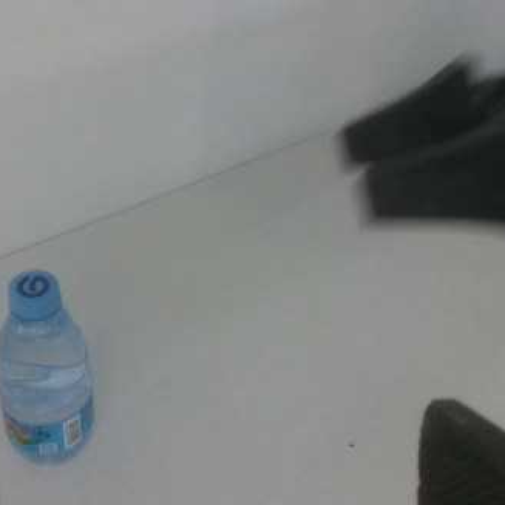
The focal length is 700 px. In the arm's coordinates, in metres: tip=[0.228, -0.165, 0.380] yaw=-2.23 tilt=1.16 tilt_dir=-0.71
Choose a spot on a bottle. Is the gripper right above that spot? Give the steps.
Bottle: pixel (45, 363)
Spot straight below the gripper: below the image
Error right in the image ≈ -0.066 m
Error up in the image ≈ 0.226 m
Image right, in the arm's axes = (cos(yaw), sin(yaw)) = (cos(-2.23), sin(-2.23)) = (-0.612, -0.790)
Image up, in the arm's axes = (-sin(yaw), cos(yaw)) = (0.790, -0.612)
Move = error right × image right + error up × image up = -0.066 × (-0.612, -0.790) + 0.226 × (0.790, -0.612) = (0.219, -0.086) m
Target = tip + move = (0.228, -0.165) + (0.219, -0.086) = (0.447, -0.251) m
Distance to move = √(0.219² + (-0.086)²) = 0.235 m
Lined up (within 0.02 m)? 0.235 ≥ 0.02, so no
